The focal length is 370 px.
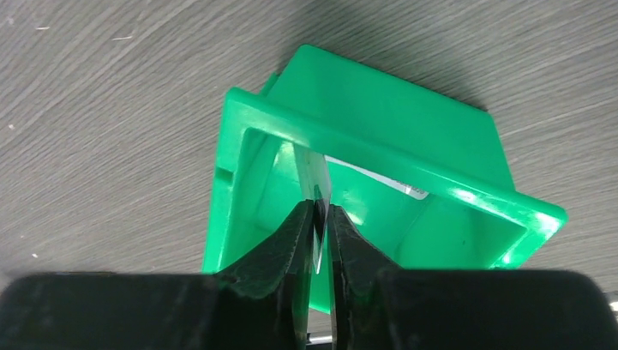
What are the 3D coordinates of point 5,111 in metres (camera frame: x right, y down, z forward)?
(-0.205, -0.043, 0.256)

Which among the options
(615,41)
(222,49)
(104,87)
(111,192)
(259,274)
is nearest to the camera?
(259,274)

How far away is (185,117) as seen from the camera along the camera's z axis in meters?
0.23

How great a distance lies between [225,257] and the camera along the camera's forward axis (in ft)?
0.58

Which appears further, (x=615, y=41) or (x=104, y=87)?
(x=104, y=87)

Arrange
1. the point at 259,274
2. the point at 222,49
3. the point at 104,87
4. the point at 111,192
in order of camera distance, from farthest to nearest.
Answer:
the point at 111,192 → the point at 104,87 → the point at 222,49 → the point at 259,274

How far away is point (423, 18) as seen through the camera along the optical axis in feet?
0.53

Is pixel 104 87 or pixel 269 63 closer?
pixel 269 63

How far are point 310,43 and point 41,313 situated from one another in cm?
16.9

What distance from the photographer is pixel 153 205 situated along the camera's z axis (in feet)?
0.95

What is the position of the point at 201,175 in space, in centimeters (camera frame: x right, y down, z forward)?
(-7.4, 0.0, 25.7)

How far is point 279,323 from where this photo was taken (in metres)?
0.07

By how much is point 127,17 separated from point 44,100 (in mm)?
97

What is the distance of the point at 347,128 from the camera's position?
120 millimetres

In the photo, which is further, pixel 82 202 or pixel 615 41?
pixel 82 202

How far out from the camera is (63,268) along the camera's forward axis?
0.38 meters

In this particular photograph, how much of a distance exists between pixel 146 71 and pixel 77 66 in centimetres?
4.4

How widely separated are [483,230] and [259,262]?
0.11 m

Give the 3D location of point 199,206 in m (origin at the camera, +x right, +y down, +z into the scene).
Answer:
(-0.081, 0.023, 0.278)

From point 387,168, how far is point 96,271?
0.36 m

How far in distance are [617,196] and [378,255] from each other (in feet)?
0.62

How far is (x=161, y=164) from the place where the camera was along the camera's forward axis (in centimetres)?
25.8

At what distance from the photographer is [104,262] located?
0.36m
